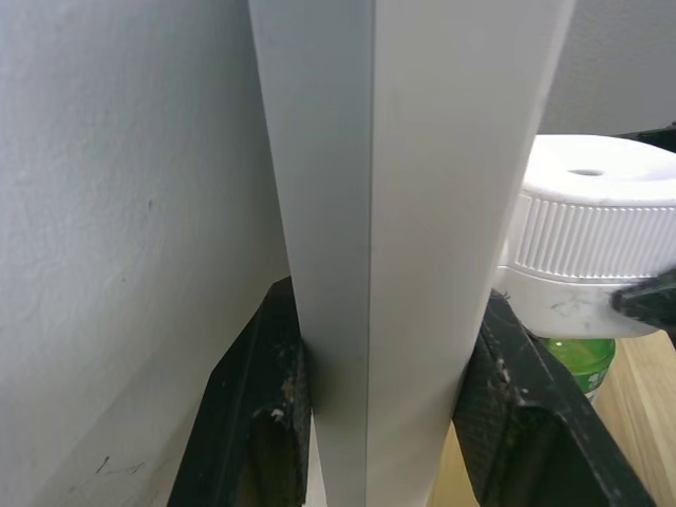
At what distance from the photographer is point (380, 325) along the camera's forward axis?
5.8 centimetres

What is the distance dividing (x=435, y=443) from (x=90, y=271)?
2.75 inches

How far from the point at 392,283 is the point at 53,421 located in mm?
64

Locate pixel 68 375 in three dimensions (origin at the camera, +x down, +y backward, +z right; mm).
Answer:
(22, -71, -46)

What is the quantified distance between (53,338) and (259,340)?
34 mm

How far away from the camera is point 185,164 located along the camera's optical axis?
0.077 m

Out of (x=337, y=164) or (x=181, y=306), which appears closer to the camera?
(x=337, y=164)

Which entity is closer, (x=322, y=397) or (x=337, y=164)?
(x=337, y=164)

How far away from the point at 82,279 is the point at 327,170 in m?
0.047

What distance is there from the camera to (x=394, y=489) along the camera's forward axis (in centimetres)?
9.0

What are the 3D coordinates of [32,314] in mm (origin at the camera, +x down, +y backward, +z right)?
(10, -64, -47)

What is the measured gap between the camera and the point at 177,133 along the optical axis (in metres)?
0.074

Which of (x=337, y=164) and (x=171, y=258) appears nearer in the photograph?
(x=337, y=164)

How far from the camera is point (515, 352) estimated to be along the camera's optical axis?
6.4 cm

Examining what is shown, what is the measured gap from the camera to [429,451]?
0.081 meters

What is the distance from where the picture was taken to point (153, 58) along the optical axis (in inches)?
2.60

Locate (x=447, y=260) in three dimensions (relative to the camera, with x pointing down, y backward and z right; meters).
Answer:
(0.001, -0.054, 0.015)

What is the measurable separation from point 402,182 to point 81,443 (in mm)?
77

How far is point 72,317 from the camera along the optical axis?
0.069 metres

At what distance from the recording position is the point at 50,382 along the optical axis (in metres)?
0.069

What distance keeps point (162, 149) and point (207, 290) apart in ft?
0.103
